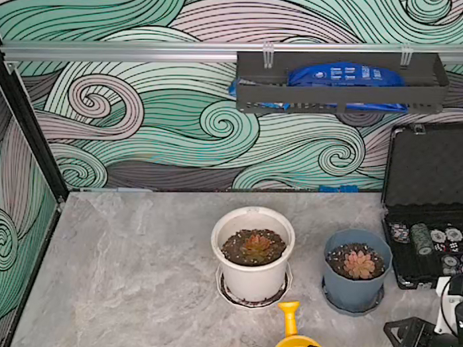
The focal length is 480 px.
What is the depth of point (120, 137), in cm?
115.0
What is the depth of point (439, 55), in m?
0.955
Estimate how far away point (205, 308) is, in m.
1.016
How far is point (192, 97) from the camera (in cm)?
106.8
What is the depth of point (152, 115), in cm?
110.7
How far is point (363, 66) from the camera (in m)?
0.953
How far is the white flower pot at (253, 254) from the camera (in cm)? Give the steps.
Physical size ≈ 19.5 cm
Edges: (253, 207), (253, 300)
Apparent size = 300 - 207 = 93 px
Distance from the camera = focal length * physical size / apparent size = 480 * 19.5 / 93 = 100.6 cm
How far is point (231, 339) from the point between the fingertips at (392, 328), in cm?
32.8
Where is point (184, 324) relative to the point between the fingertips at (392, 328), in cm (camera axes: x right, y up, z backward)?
-38.5, -2.9, -18.2
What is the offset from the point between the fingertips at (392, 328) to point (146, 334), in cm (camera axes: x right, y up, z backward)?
-45.7, -4.4, -15.9
